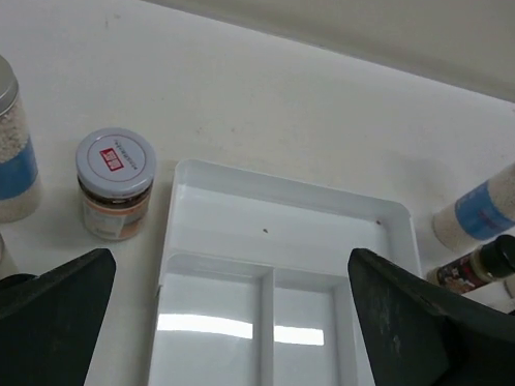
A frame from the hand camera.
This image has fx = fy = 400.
Find the distance between the small dark bottle at pixel (504, 257) and the white-lidded jar at pixel (116, 158).
36.6 centimeters
How wide must the gripper open to fit around the white-lidded jar at pixel (116, 158)?
5.6 centimeters
Camera distance of the white-lidded jar at pixel (116, 158)?
31.7 centimeters
Let me know the depth of the small dark bottle at pixel (504, 257).
38.2 centimeters
